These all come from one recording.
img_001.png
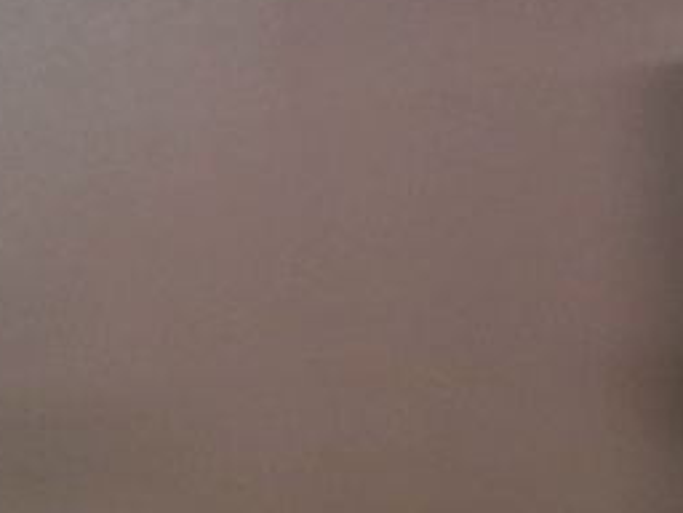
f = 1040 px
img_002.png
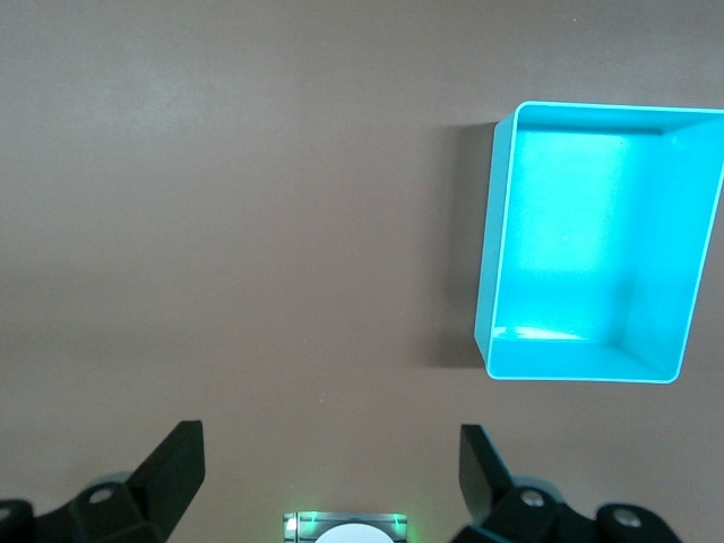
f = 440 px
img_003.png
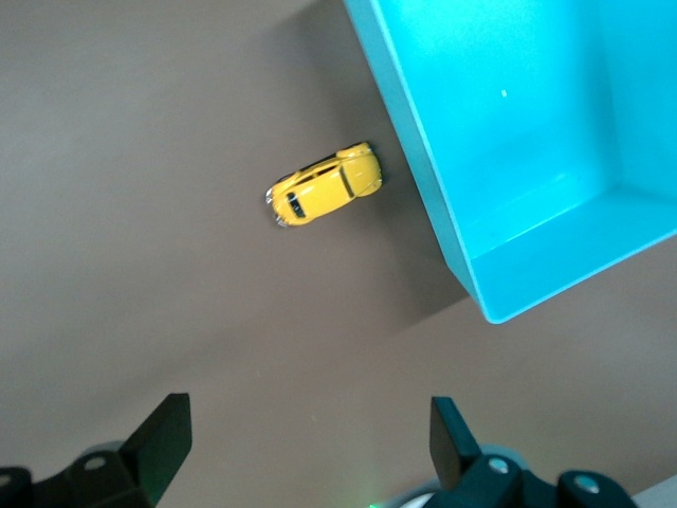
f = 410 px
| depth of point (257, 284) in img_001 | 56 centimeters. |
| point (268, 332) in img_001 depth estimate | 57 centimeters. |
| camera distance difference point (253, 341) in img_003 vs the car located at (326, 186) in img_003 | 8 centimeters. |
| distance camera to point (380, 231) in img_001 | 55 centimeters. |
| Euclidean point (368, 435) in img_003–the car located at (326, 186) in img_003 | 34 centimeters. |
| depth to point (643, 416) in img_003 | 63 centimeters. |
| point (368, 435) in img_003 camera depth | 54 centimeters. |
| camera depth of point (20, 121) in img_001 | 56 centimeters. |
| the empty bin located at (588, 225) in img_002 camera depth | 60 centimeters. |
